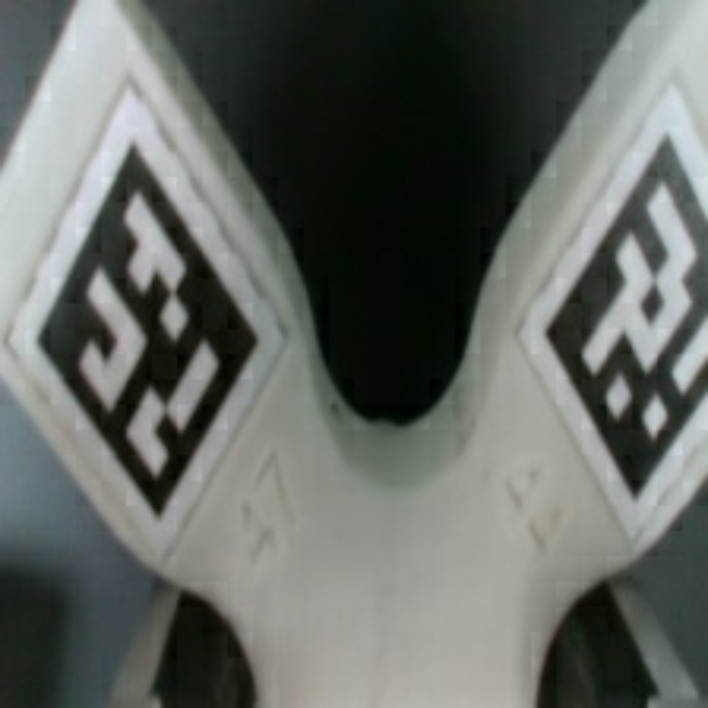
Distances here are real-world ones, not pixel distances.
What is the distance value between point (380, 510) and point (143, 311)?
0.114 ft

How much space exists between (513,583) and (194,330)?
0.153 ft

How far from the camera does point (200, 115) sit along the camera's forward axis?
64mm

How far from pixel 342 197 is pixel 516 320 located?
45 millimetres

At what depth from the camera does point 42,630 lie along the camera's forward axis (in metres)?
0.116

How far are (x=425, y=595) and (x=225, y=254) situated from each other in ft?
0.123

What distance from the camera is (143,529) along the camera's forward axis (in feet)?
0.228

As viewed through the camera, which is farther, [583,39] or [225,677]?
[583,39]

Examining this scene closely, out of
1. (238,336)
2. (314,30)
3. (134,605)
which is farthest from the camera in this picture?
(134,605)

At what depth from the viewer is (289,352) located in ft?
0.208

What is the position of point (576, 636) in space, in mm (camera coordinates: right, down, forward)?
(31, 23, 71)

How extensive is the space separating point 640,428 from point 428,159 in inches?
1.89

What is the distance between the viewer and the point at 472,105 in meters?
0.097

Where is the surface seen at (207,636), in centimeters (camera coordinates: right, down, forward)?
(-2.1, 2.3, 7.0)

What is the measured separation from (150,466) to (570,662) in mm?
61

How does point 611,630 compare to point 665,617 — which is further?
point 665,617

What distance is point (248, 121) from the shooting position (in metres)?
0.097

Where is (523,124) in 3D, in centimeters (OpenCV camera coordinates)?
(3.2, -2.4, 9.7)

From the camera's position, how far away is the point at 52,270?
6.3cm

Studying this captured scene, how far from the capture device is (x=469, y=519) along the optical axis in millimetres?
68

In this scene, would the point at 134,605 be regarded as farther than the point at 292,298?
Yes

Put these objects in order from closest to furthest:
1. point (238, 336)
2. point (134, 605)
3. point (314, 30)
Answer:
point (238, 336) → point (314, 30) → point (134, 605)

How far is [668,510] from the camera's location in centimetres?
6.8
